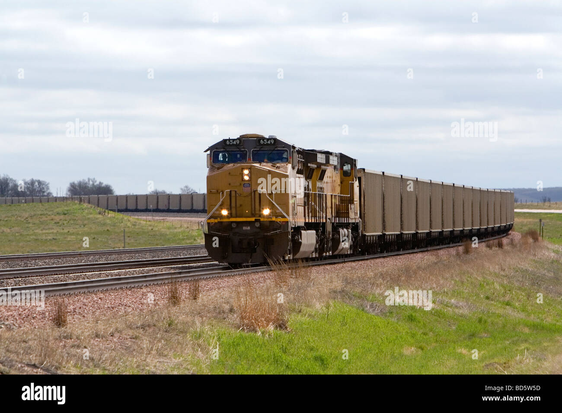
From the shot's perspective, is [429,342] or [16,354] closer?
[16,354]

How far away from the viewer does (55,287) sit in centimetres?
1449

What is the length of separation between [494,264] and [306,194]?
1107 cm

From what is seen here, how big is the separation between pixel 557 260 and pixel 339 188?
19004 millimetres

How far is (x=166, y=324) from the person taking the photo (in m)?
11.0

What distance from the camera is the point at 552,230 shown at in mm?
72625

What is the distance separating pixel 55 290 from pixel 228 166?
8303 millimetres

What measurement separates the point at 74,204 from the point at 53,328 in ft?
218

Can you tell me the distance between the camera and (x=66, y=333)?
9.68 m

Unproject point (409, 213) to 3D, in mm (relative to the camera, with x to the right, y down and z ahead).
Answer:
(6486, 338, 33250)

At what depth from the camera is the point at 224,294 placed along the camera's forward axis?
1450cm

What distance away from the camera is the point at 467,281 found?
23.5 metres

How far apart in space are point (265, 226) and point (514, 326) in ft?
25.3

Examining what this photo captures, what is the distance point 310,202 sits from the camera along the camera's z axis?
22391 mm

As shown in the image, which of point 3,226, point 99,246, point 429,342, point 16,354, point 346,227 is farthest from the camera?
point 3,226

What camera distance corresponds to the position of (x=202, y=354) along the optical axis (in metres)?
10.2

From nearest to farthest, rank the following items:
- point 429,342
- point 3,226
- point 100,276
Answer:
point 429,342 < point 100,276 < point 3,226

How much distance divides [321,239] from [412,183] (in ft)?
38.8

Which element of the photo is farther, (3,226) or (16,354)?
(3,226)

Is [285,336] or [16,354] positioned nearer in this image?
[16,354]

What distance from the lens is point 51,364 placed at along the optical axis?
327 inches

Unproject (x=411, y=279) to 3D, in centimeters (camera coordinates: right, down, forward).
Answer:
(402, 226, 2036)

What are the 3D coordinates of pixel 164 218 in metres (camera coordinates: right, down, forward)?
(-13.82, 1.47, 78.50)
